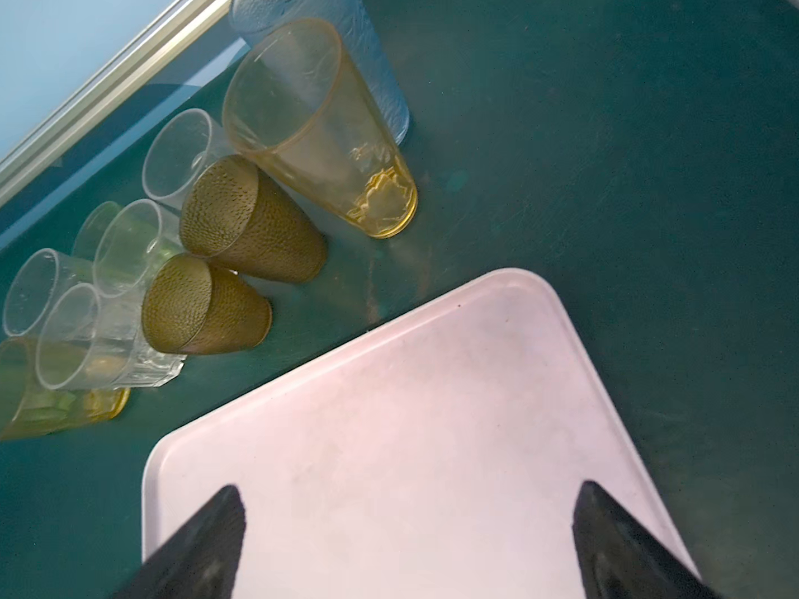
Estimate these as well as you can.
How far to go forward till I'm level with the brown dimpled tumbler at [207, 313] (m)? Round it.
0.18 m
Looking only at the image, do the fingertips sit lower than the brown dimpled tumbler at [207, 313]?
yes
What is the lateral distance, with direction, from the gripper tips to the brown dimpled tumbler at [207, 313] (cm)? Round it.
14 cm left
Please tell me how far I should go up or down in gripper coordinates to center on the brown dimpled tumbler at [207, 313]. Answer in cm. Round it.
4 cm down
